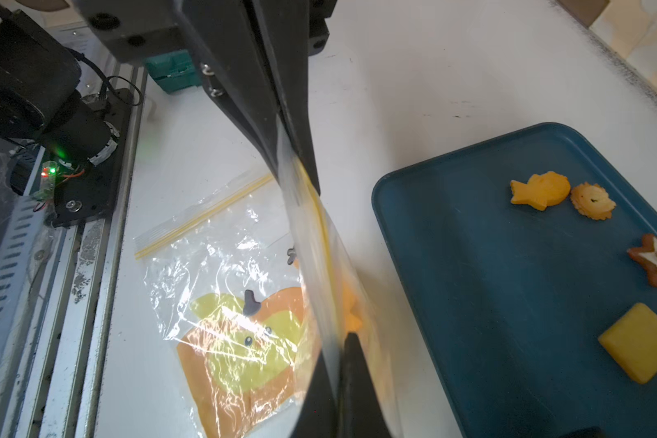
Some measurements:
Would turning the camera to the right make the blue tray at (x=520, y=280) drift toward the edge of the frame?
no
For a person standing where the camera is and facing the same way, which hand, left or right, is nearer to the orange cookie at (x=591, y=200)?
right
